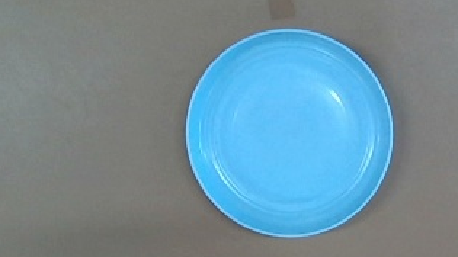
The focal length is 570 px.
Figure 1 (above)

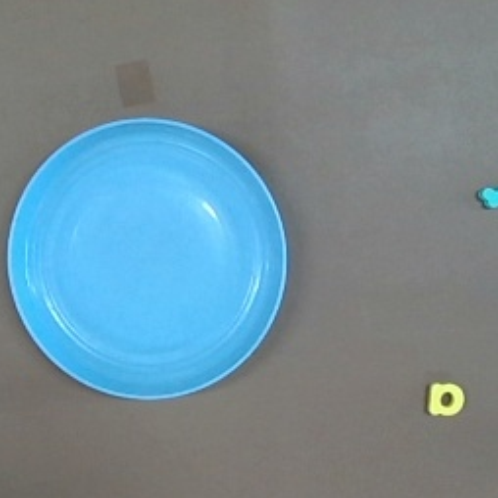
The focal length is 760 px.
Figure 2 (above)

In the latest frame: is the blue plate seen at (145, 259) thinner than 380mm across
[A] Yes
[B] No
[A] Yes
